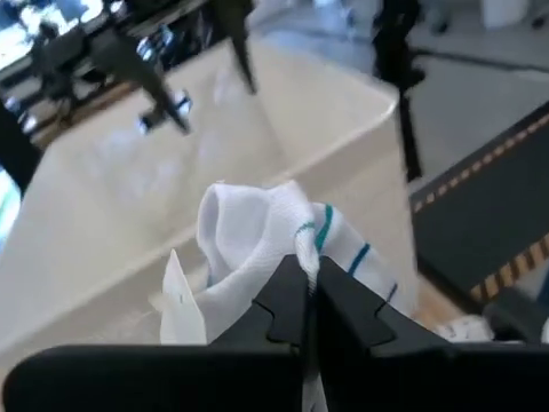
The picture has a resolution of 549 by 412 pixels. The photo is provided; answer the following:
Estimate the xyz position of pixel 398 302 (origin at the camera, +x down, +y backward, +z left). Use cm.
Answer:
(8.3, -31.7, -10.7)

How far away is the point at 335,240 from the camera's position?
11.9 cm

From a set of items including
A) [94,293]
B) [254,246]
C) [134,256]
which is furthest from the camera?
[134,256]

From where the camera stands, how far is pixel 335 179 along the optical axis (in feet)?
0.726

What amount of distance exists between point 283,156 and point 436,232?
42.30 inches

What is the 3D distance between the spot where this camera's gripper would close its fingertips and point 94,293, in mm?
170

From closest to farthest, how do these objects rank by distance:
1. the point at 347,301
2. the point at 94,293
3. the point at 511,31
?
1. the point at 347,301
2. the point at 94,293
3. the point at 511,31

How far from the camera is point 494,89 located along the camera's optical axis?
6.483 ft

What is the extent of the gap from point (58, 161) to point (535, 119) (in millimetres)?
1946

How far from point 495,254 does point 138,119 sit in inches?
50.36

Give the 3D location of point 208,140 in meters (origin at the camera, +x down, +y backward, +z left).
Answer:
(-0.099, -0.558, 0.099)

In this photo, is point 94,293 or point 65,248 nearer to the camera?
point 94,293

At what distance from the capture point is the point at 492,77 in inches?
81.56

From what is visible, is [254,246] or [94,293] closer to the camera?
[254,246]

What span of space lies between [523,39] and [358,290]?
2.778m

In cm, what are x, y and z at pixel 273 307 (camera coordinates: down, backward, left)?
(2.0, -7.2, 0.0)

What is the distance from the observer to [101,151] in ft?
1.633

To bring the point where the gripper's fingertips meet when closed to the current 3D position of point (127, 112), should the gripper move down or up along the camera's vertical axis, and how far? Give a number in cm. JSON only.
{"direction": "up", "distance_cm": 14.4}

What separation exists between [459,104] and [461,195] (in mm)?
734

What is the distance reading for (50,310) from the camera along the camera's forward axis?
0.317 meters

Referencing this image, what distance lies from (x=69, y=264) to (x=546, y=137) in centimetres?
186.6

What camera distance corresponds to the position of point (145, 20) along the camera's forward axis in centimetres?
27.5

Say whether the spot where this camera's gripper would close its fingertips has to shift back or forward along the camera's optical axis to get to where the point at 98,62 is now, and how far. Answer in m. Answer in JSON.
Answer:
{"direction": "forward", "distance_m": 0.152}

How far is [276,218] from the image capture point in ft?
0.386

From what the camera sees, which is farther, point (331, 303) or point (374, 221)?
point (374, 221)

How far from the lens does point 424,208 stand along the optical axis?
1.583 meters

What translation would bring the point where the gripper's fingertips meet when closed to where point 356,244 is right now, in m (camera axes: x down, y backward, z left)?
(-0.007, -0.014, -0.017)
